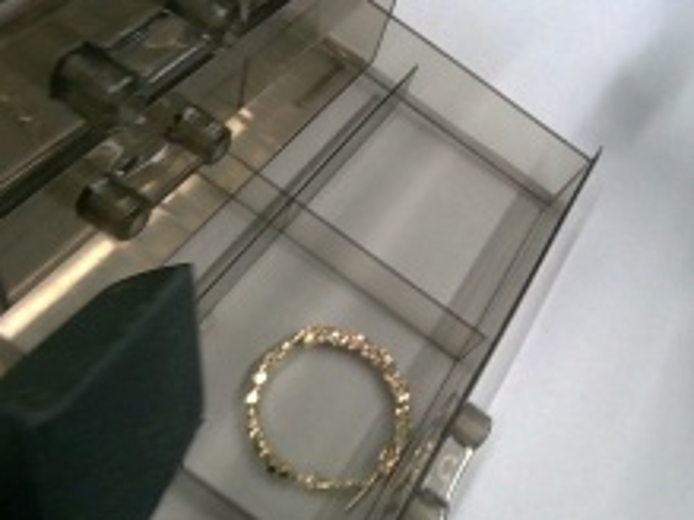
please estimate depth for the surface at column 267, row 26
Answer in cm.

16.0 cm

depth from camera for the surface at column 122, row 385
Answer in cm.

7.3 cm

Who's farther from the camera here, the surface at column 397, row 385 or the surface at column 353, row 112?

the surface at column 353, row 112

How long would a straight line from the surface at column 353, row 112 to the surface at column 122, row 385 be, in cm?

17.8 cm

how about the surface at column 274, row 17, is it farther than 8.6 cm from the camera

yep

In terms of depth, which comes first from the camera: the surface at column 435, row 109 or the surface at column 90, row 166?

the surface at column 90, row 166

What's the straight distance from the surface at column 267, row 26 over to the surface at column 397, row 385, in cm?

9.8 cm

